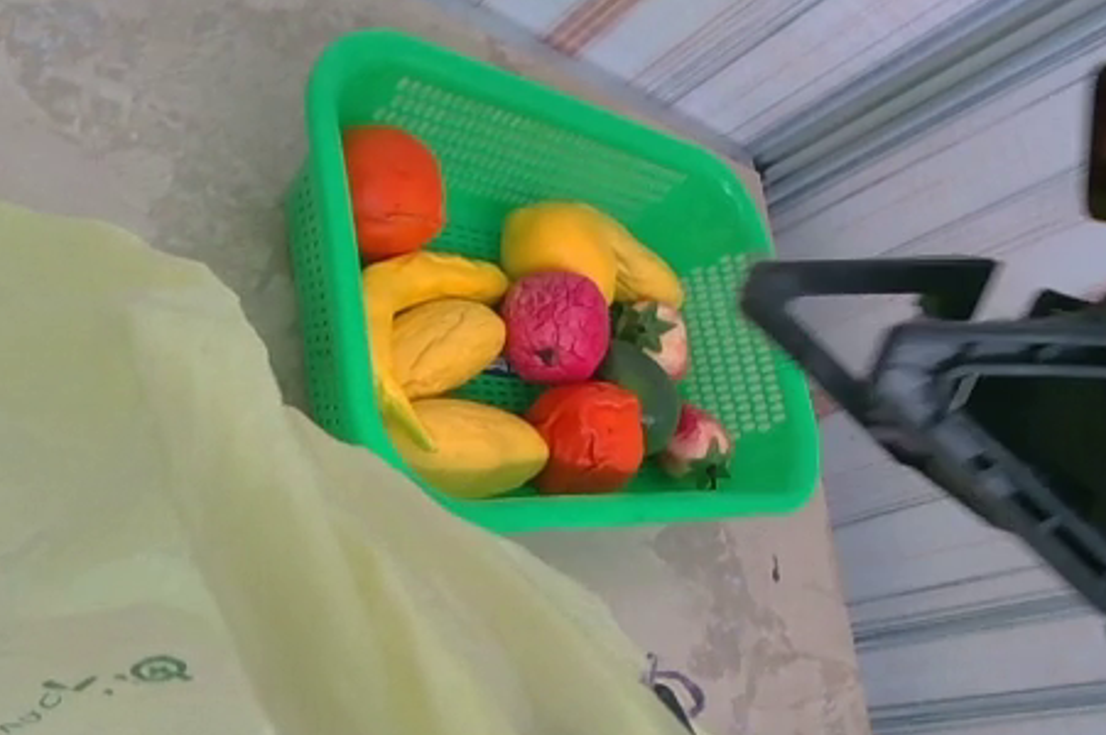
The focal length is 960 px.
toward the plastic bag seen at (96, 714), the camera-relative depth direction for the green basket seen at (516, 140): closer
Left/right direction to push the green basket seen at (516, 140) to the plastic bag seen at (96, 714): left.
The side of the image the plastic bag seen at (96, 714) must move toward to reach the red fruit seen at (555, 309) is the right.
Relative to the plastic bag seen at (96, 714), the red fruit seen at (555, 309) in camera depth is farther.
